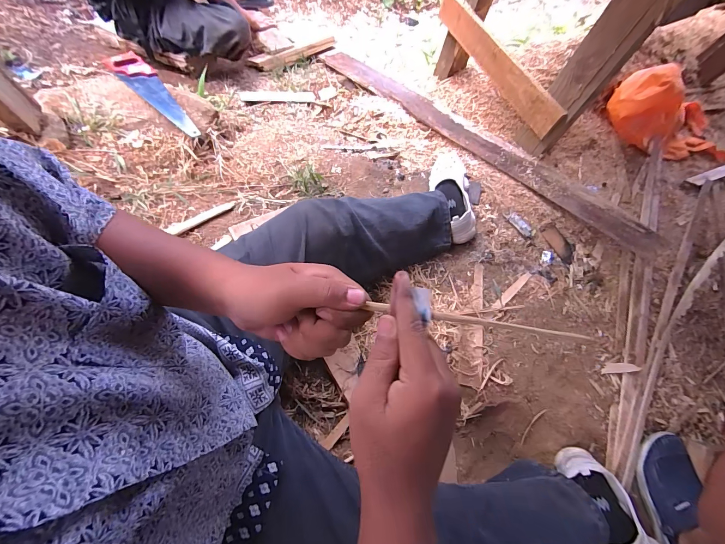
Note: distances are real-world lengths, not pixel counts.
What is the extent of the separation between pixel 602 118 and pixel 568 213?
0.496 m

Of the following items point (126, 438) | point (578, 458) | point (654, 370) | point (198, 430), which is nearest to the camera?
point (126, 438)

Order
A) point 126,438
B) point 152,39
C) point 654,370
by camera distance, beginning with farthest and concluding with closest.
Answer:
point 152,39, point 654,370, point 126,438

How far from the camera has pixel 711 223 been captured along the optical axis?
107.3 centimetres

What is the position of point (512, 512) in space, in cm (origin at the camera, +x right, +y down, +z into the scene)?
(23.9, 38.3, 50.6)

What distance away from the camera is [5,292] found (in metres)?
0.185

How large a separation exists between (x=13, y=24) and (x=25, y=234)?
7.900ft

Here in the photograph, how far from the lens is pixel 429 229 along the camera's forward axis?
78.6 centimetres

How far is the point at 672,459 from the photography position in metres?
0.684

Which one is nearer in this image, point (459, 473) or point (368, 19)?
point (459, 473)

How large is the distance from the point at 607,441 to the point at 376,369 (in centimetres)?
79.9

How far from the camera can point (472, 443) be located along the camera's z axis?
0.700 meters

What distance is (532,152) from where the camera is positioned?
107.2cm

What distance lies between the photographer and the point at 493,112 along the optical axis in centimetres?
117.1

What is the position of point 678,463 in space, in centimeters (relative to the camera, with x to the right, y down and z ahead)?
(67.4, 40.7, 67.8)

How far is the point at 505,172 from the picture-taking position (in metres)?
1.044

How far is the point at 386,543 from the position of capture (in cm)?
20.0

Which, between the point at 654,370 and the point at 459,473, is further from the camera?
the point at 654,370

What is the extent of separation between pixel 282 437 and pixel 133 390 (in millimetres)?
263

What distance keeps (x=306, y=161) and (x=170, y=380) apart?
0.900 m

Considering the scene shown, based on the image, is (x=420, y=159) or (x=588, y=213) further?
(x=420, y=159)

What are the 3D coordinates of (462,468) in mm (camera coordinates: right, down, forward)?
(211, 414, 670)

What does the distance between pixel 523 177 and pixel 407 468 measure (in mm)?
1045
